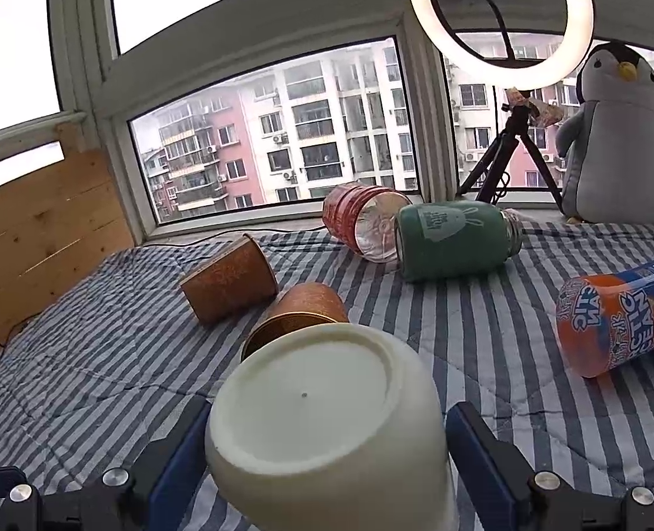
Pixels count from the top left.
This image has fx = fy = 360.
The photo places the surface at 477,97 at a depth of 21.0 inches.
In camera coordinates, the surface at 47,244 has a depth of 23.1 inches.
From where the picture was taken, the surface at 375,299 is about 13.4 inches away.
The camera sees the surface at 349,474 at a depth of 2.8 inches.
